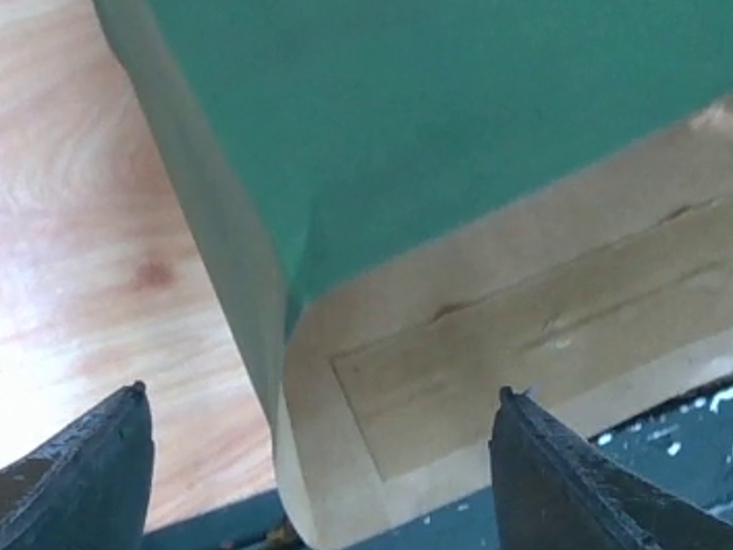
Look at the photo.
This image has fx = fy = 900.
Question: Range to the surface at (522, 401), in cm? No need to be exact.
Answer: 14

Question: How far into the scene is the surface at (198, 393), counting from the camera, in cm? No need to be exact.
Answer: 41

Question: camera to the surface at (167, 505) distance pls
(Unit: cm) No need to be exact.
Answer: 42

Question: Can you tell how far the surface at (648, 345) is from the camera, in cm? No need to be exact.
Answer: 26

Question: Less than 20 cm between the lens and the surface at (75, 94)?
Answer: no

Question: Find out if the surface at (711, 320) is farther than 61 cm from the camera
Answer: no

